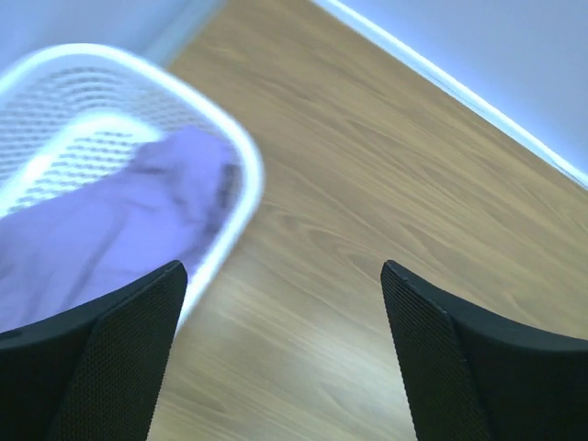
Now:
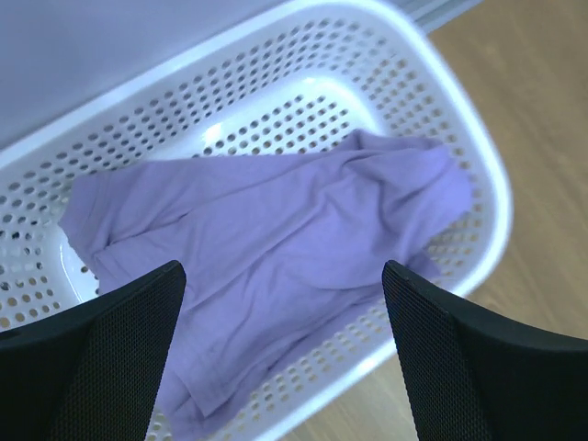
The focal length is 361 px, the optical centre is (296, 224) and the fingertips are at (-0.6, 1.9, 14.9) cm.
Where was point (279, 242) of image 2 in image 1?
[101, 251]
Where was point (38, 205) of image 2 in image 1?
out of view
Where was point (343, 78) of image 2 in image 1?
[115, 110]
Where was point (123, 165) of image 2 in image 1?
out of view
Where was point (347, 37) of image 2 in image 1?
[93, 78]
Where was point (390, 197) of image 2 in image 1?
[173, 179]
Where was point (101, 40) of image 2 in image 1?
out of view
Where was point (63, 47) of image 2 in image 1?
out of view
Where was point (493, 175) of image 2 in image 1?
[227, 131]
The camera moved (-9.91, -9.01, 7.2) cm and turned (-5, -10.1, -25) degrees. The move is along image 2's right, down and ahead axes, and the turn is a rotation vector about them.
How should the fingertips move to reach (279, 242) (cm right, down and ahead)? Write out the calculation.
Same point in image 1: (101, 251)
Lens distortion: small
Without the rotation = (101, 251) rotated by (5, 10.1, 25) degrees = (187, 153)
Shift in x = 187 − 279 = -92 px
Pixels from centre = 187 − 296 = -109 px
Depth = (focal length × move right − pixels from centre × move ahead) ÷ shift = (361 × (-9.91) − (-109) × 7.2) ÷ (-92) = (-3577.51 − (-784.8)) ÷ (-92) = -2792.71 ÷ (-92) = 30.4 cm
Right of the camera = (x − centre x) × depth ÷ focal length = (279 − 296) × 30.4 ÷ 361 = -1.4 cm
Down from the camera = (y − centre y) × depth ÷ focal length = (242 − 224) × 30.4 ÷ 361 = 1.5 cm
From the fingertips = (right, down, depth) − fingertips = (-1.4, 1.5, 30.4) − (-0.6, 1.9, 14.9) = (-0.8, -0.4, 15.5) cm
Between the fingers? no
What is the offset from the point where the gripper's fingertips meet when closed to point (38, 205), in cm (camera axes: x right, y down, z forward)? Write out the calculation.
Same point in image 1: out of view, so can't triangulate
Estimated depth ≈ 24.6 cm
Right of the camera ≈ -17.9 cm
Down from the camera ≈ -1.4 cm
From the fingertips = (right, down, depth) − fingertips = (-17.9, -1.4, 24.6) − (-0.6, 1.9, 14.9) = (-17.3, -3.3, 9.7) cm
Between the fingers? no
